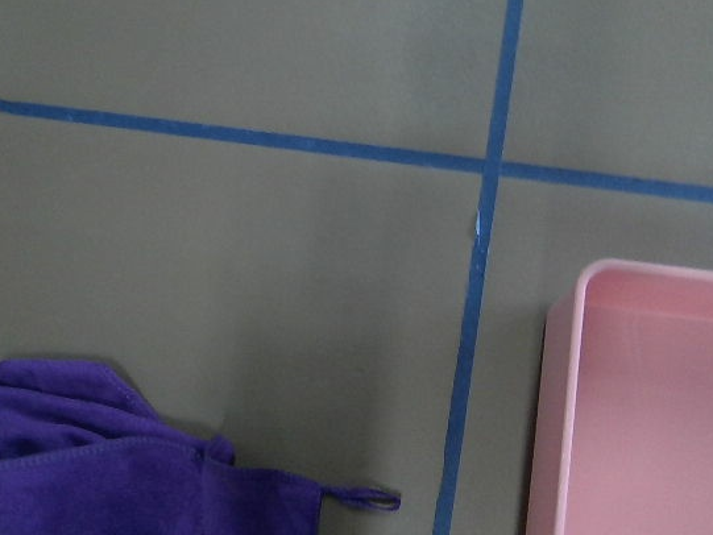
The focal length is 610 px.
For this image, determine the depth of the spot at <37, 231>. It's 39.3 cm away.
Distance between the spot at <609, 100> and the spot at <419, 293> please Best guess: 16.4 cm.
What's the camera depth reading for the spot at <419, 293>? Somewhere near 37.1 cm.
